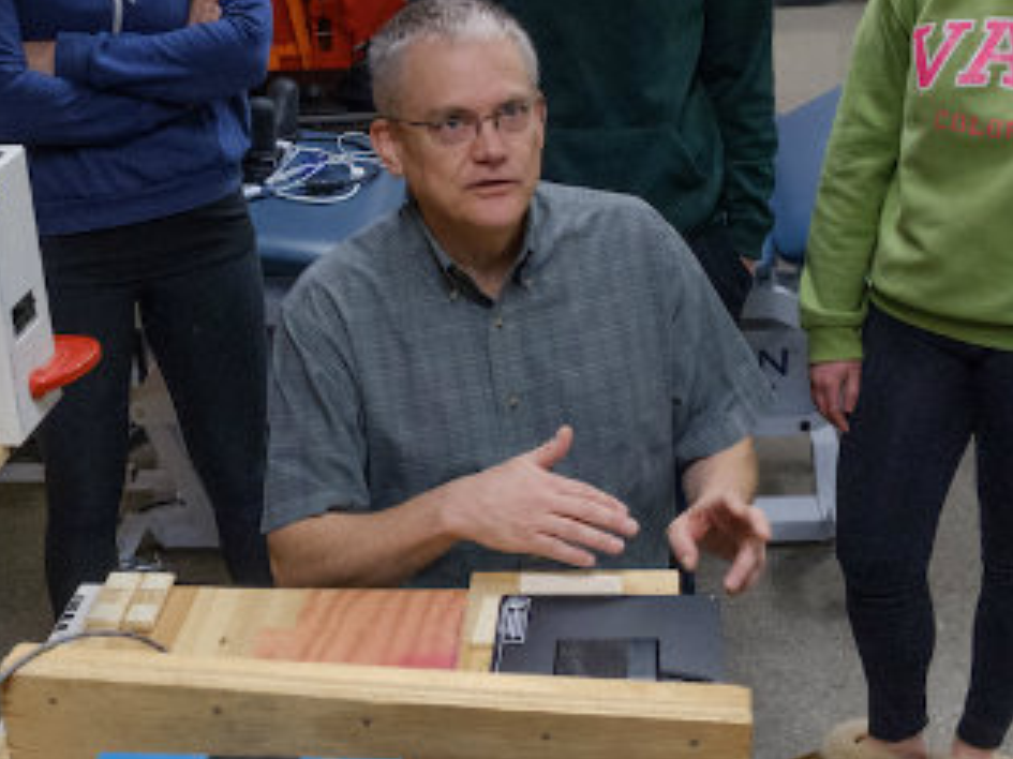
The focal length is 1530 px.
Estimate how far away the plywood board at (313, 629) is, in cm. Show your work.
Endpoints: (157, 627), (464, 631)
Real size ≈ 28.0 cm
Size in pixels = sqrt((464 - 157)^2 + (631 - 627)^2) = 307 px
Distance from the camera = focal length * real size / size in pixels = 1530 * 28.0 / 307 = 139.5 cm
